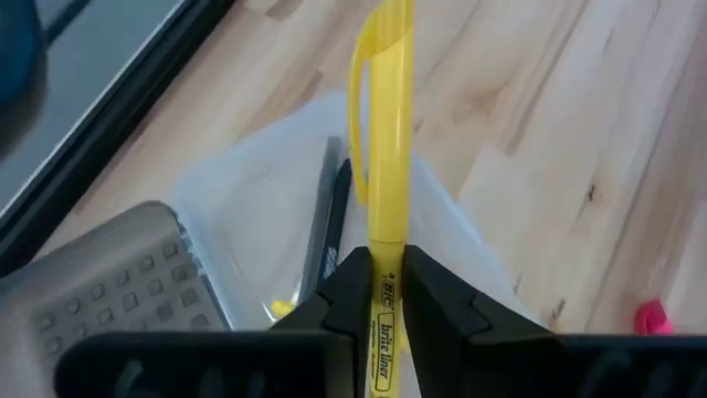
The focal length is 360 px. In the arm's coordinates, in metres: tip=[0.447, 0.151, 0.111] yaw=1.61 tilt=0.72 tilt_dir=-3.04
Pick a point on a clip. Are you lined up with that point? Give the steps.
Clip: pixel (376, 44)
Spot straight below the gripper: (389, 265)
Gap right in the image ≈ -0.003 m
Gap up in the image ≈ 0.041 m
Image right, in the arm's axes = (cos(yaw), sin(yaw)) = (cos(1.61), sin(1.61)) = (-0.039, 0.999)
Image up, in the arm's axes = (-sin(yaw), cos(yaw)) = (-0.999, -0.039)
Move = gap right × image right + gap up × image up = -0.003 × (-0.039, 0.999) + 0.041 × (-0.999, -0.039) = (-0.041, -0.005) m
Goal = tip + move = (0.447, 0.151) + (-0.041, -0.005) = (0.406, 0.146) m
Distance to move = √((-0.041)² + (-0.005)²) = 0.041 m
Lined up (within 0.02 m)? 0.041 ≥ 0.02, so no
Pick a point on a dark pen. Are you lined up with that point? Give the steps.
Dark pen: pixel (331, 210)
Spot straight below the gripper: (389, 265)
Gap right in the image ≈ -0.030 m
Gap up in the image ≈ 0.051 m
Image right, in the arm's axes = (cos(yaw), sin(yaw)) = (cos(1.61), sin(1.61)) = (-0.039, 0.999)
Image up, in the arm's axes = (-sin(yaw), cos(yaw)) = (-0.999, -0.039)
Move = gap right × image right + gap up × image up = -0.030 × (-0.039, 0.999) + 0.051 × (-0.999, -0.039) = (-0.050, -0.032) m
Goal = tip + move = (0.447, 0.151) + (-0.050, -0.032) = (0.397, 0.119) m
Distance to move = √((-0.050)² + (-0.032)²) = 0.059 m
Lined up (within 0.02 m)? 0.059 ≥ 0.02, so no
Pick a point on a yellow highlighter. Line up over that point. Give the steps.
Yellow highlighter: pixel (387, 133)
Spot straight below the gripper: (389, 265)
Gap right in the image ≈ -0.001 m
Gap up in the image ≈ 0.025 m
Image right, in the arm's axes = (cos(yaw), sin(yaw)) = (cos(1.61), sin(1.61)) = (-0.039, 0.999)
Image up, in the arm's axes = (-sin(yaw), cos(yaw)) = (-0.999, -0.039)
Move = gap right × image right + gap up × image up = -0.001 × (-0.039, 0.999) + 0.025 × (-0.999, -0.039) = (-0.025, -0.002) m
Goal = tip + move = (0.447, 0.151) + (-0.025, -0.002) = (0.422, 0.149) m
Distance to move = √((-0.025)² + (-0.002)²) = 0.025 m
Already lined up (within 0.02 m)? 0.025 ≥ 0.02, so no
